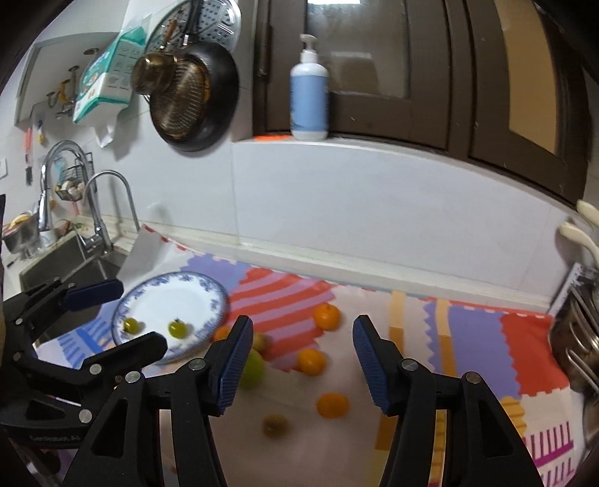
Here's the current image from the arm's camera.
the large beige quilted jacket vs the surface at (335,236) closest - no large beige quilted jacket visible
camera depth of the surface at (343,405) - 20.8 centimetres
soap bottle position in the image - (309,94)
pixel of the blue-rimmed white plate - (210,296)
